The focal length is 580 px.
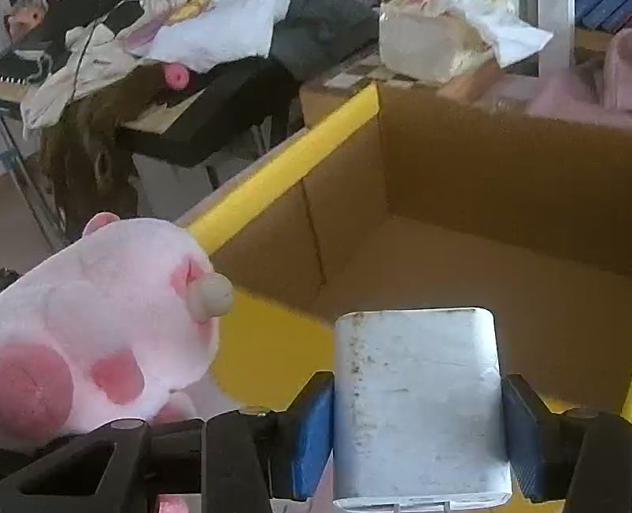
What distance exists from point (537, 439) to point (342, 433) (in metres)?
0.047

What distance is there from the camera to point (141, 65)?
30.47 inches

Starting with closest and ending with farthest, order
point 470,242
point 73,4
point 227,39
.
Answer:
point 470,242 < point 227,39 < point 73,4

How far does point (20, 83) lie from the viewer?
103.7 centimetres

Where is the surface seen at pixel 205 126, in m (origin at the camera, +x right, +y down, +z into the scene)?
(-0.133, -0.152, 0.679)

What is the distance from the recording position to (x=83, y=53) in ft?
2.640

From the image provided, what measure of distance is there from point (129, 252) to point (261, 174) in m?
0.190

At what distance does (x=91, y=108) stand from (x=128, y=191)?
12.8 cm

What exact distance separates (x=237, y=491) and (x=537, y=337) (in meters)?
0.314

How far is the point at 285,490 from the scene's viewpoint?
96 millimetres

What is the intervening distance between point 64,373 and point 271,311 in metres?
0.141

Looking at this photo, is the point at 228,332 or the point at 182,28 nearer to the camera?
the point at 228,332

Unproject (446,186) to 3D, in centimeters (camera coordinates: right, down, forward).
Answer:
(9.6, -5.2, 42.6)

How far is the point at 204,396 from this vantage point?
373mm

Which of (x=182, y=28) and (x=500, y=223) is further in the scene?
(x=182, y=28)

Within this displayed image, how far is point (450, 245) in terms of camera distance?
0.436 metres

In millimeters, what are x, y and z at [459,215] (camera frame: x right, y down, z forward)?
(107, -31, 434)

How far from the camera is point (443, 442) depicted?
12.1 centimetres

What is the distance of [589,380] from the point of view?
314 millimetres

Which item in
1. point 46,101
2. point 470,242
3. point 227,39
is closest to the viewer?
point 470,242

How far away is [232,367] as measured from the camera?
1.092 ft

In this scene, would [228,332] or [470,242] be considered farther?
[470,242]

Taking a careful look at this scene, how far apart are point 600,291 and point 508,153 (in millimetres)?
113
